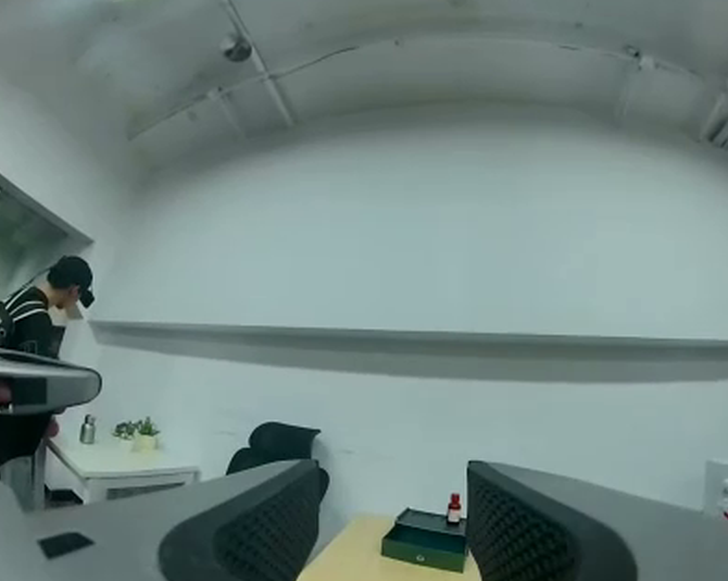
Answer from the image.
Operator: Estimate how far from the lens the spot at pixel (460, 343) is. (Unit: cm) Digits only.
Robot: 112.6
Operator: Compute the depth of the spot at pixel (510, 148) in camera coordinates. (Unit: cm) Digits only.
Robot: 138.9
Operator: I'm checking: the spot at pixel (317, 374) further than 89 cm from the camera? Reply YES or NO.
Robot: YES.
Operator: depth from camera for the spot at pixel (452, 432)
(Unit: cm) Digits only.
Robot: 98.0
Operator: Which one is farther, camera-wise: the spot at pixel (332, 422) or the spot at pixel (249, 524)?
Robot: spot at pixel (332, 422)
